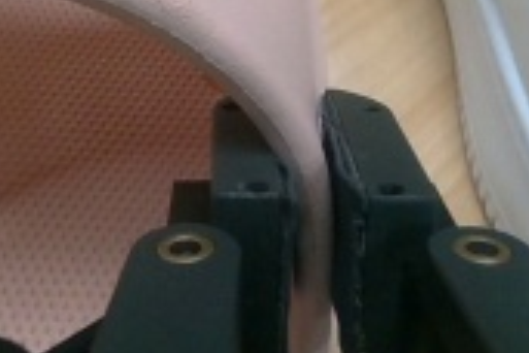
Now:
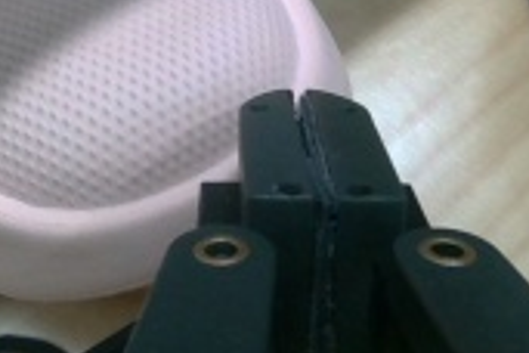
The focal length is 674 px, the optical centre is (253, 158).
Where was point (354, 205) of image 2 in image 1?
on the gripper
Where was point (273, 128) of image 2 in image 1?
on the gripper
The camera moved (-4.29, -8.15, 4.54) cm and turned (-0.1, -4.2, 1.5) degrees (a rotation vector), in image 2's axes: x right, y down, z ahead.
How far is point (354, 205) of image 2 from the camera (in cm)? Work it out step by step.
Same point in image 1: it moves with the camera, so can't triangulate
Depth by eye ≈ 8.0 cm
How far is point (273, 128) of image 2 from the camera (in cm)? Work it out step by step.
Same point in image 1: it moves with the camera, so can't triangulate
Depth by eye ≈ 9.6 cm
